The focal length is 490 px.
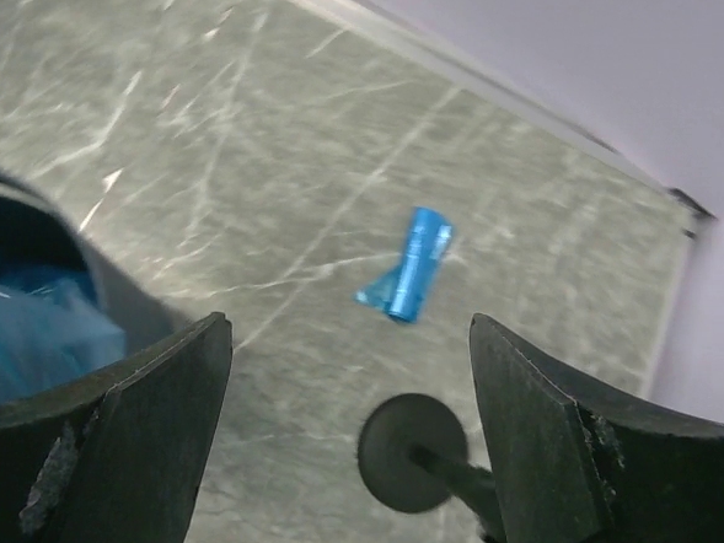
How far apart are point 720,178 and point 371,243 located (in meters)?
0.407

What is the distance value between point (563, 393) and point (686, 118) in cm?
54.2

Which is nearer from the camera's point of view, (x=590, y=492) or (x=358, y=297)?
(x=590, y=492)

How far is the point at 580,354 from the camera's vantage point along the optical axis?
524mm

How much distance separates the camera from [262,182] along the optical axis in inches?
19.97

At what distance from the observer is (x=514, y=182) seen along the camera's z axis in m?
0.554

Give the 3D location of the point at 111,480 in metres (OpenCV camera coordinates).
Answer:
(-0.042, 0.035, 0.081)

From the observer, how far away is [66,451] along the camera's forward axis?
69 millimetres

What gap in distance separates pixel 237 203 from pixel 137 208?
98mm

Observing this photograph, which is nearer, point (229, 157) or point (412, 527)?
point (412, 527)

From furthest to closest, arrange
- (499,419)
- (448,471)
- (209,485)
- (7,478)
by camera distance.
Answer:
(209,485) > (448,471) > (499,419) > (7,478)

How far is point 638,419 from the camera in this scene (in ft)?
0.228

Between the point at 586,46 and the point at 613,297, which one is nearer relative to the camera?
the point at 586,46

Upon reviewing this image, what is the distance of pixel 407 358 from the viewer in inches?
19.44

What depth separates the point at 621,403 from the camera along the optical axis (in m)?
0.080

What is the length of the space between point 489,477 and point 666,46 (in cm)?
41.6

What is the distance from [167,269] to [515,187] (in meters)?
0.388

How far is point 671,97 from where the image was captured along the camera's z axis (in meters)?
0.482

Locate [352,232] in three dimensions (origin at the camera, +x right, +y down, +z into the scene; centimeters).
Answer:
(-1.1, -4.1, 51.1)

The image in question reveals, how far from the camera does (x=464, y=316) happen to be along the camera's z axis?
512mm

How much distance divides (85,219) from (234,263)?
0.150 metres

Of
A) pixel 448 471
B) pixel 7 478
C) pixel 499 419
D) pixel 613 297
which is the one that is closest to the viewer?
pixel 7 478

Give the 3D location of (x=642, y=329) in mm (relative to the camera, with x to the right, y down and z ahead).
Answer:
(318, 66, 542)
